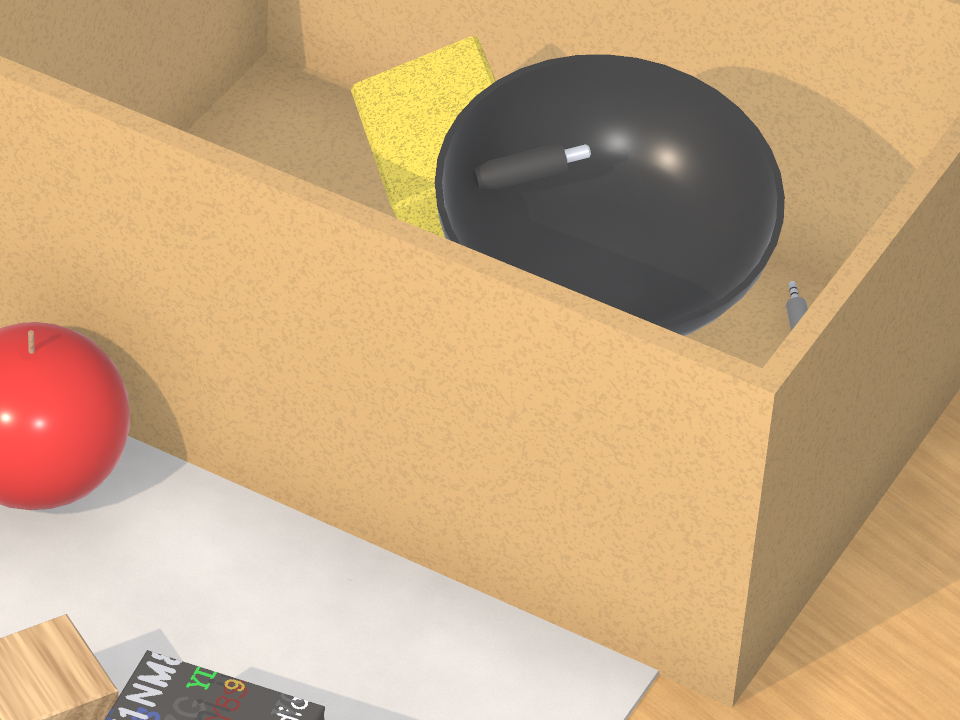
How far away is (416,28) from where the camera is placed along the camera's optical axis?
1.797 meters

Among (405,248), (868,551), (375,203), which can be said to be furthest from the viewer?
(375,203)

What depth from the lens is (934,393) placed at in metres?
1.675

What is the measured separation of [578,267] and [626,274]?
0.020 metres

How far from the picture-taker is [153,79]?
1.759m

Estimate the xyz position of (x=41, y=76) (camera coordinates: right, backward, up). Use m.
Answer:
(-0.173, -1.569, 0.112)

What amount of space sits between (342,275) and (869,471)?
0.796ft

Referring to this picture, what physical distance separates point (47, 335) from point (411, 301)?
0.167 meters

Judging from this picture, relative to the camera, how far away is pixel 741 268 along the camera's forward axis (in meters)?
1.600

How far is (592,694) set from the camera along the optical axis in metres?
1.569

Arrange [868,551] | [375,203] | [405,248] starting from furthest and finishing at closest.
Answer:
[375,203] > [868,551] > [405,248]

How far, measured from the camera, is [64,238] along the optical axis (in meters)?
1.608

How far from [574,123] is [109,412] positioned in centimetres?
22.6

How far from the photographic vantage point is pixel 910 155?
1693 millimetres

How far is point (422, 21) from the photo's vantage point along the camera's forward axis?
1.793m

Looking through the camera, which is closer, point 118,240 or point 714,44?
point 118,240

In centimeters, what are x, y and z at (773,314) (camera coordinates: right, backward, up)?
(12.8, -173.7, 2.0)

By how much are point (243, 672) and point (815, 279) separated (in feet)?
1.129

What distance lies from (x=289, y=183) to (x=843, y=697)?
30.0 cm

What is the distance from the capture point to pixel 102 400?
159.4cm

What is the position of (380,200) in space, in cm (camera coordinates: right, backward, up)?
(-4.4, -178.1, 7.1)

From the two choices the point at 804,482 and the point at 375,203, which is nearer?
the point at 804,482
